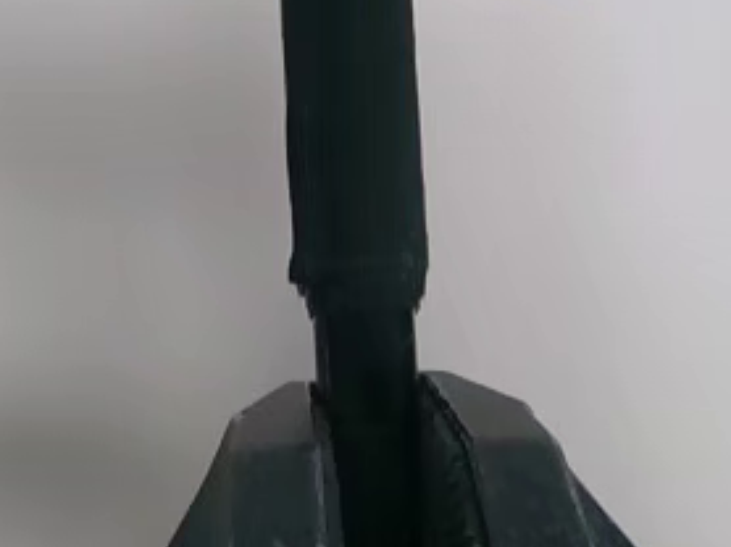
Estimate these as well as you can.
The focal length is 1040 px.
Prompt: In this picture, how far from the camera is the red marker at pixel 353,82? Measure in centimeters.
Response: About 9.2 centimeters from the camera.

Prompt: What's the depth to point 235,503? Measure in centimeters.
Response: Approximately 7.2 centimeters.

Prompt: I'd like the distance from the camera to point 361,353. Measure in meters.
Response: Around 0.090 meters.

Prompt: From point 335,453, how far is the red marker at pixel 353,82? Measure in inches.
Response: Approximately 1.3 inches.

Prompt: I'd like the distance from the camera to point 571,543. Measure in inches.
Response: About 2.7 inches from the camera.

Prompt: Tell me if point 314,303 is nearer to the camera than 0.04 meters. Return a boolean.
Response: false

